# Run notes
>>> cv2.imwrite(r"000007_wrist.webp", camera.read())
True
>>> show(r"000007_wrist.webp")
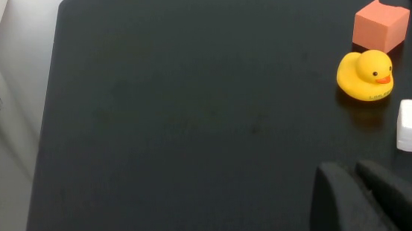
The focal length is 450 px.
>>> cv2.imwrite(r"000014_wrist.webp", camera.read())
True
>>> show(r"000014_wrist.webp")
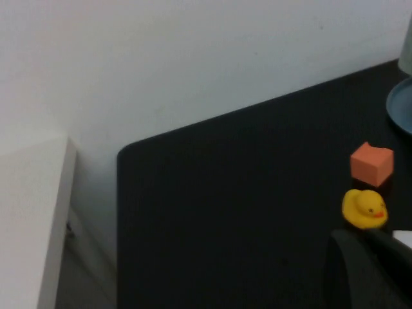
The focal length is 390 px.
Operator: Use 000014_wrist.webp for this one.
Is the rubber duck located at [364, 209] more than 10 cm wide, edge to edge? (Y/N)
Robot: N
